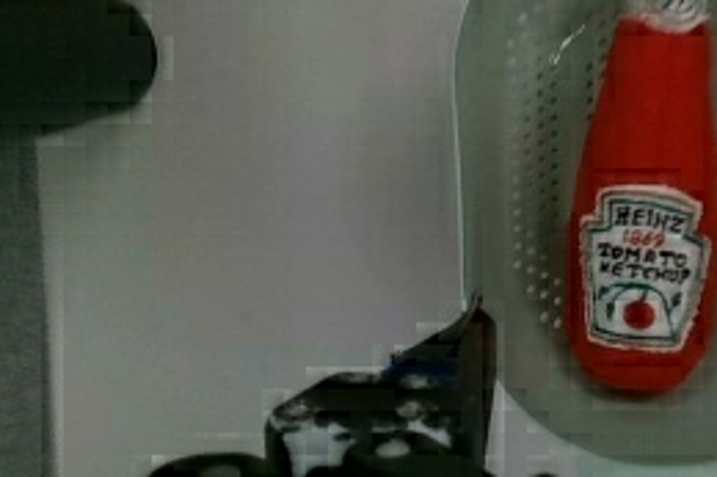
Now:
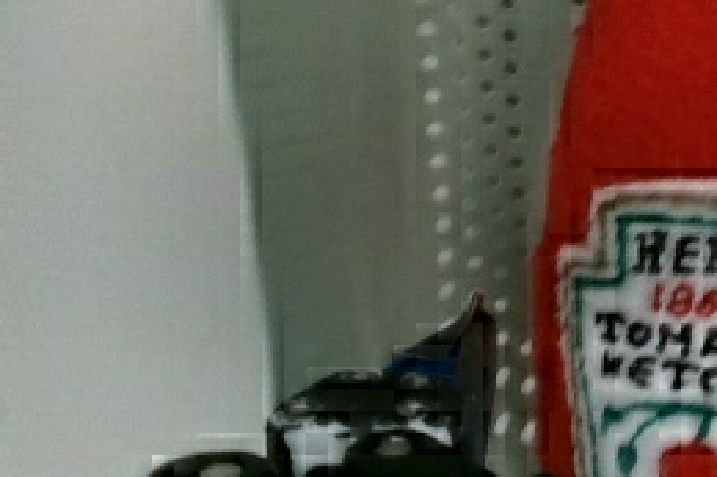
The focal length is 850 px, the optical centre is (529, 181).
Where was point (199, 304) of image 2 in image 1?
[350, 195]
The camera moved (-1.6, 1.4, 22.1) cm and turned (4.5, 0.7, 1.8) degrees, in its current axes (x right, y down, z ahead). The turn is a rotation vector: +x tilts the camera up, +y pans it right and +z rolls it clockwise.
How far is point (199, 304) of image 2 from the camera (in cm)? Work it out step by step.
Same point in image 1: (350, 195)
Lens distortion: small
Corrected for the turn = (350, 195) rotated by (-4.5, -0.7, -1.8) degrees = (340, 268)
Parallax in x = 340 - 199 = 141 px
Pixels from centre = 340 - 529 = -189 px
Depth = (focal length × move right - pixels from centre × move ahead) / parallax = (850 × (-1.6) - (-189) × 22.1) / 141 = (-1360 - (-4176.9)) / 141 = 2816.9 / 141 = 20.0 cm
